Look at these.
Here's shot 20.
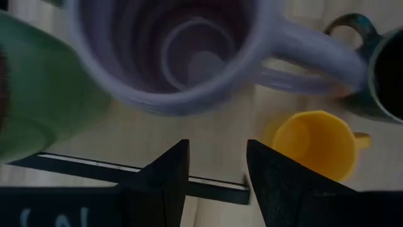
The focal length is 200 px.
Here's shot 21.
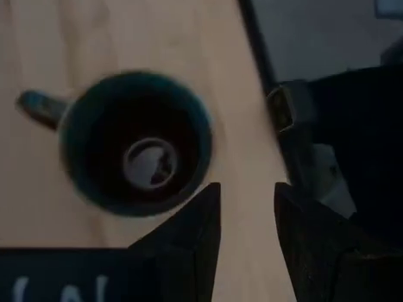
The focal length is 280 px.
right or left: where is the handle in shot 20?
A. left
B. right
B.

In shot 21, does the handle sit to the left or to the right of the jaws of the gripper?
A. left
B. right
A.

